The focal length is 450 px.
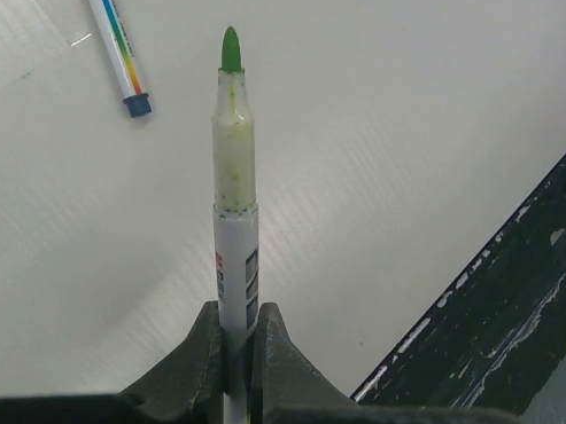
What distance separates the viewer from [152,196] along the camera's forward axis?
18.7 cm

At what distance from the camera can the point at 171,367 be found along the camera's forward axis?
0.289 feet

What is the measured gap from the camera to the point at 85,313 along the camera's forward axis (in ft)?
0.575

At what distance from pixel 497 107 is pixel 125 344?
259mm

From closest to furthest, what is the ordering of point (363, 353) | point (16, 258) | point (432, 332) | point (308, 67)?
point (16, 258) < point (308, 67) < point (363, 353) < point (432, 332)

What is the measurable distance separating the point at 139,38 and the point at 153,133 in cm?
3.9

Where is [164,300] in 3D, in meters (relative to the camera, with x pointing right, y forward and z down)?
(-0.051, 0.190, 0.039)

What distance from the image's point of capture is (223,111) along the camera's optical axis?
3.23 inches

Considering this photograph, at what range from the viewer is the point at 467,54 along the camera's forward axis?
27.5cm

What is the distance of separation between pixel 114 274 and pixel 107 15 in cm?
10.1

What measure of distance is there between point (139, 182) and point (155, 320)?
0.194 ft

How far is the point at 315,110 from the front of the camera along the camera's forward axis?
0.225m

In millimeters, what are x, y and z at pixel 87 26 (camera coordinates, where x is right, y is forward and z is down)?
(-76, 175, -72)

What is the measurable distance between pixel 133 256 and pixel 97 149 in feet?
0.149

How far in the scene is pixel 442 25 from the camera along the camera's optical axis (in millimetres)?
265

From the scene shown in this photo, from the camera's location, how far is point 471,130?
0.913 ft

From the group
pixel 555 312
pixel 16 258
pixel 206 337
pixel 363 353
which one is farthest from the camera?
pixel 555 312

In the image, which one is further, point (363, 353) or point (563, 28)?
point (563, 28)

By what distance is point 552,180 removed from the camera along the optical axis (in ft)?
1.034

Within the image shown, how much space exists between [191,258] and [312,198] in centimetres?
6.8

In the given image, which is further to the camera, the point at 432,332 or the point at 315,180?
the point at 432,332

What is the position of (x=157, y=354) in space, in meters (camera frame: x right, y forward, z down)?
(-0.054, 0.189, 0.062)

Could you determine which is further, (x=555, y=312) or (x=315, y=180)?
(x=555, y=312)
